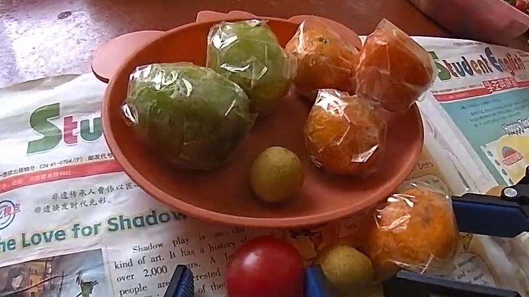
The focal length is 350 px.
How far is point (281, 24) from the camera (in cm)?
18.8
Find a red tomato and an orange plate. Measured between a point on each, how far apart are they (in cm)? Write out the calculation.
Red tomato: pixel (263, 277), depth ≈ 10.9 cm
Orange plate: pixel (219, 196), depth ≈ 14.0 cm
Difference in the image plane ≈ 3.0 cm
Depth difference = 14.0 - 10.9 = 3.1 cm
Distance = sqrt(difference in the image plane^2 + depth difference^2) = sqrt(3.0^2 + 3.1^2) = 4.3 cm
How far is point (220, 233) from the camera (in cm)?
13.8
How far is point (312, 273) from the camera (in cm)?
11.2
